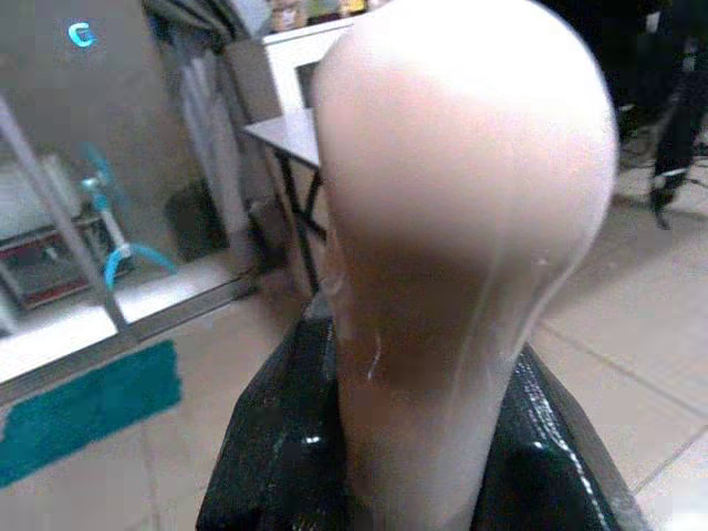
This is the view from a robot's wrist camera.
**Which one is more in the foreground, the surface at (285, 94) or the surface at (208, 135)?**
The surface at (285, 94)

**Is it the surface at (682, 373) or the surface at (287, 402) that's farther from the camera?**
The surface at (682, 373)

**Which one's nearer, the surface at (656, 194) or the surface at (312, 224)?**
The surface at (656, 194)

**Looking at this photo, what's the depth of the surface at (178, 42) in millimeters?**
1100 millimetres

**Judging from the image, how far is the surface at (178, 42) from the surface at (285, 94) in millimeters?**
353 millimetres

